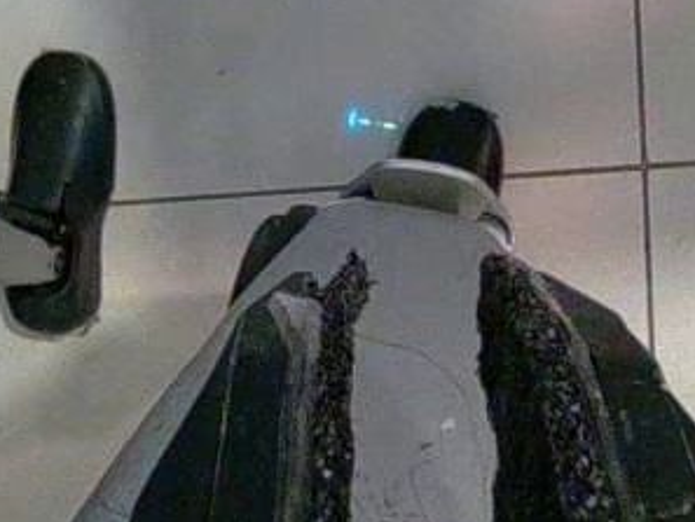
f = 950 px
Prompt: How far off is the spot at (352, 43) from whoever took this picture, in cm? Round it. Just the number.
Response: 60

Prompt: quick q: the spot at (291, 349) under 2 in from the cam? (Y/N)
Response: N

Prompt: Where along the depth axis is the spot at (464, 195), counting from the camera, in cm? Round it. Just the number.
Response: 39

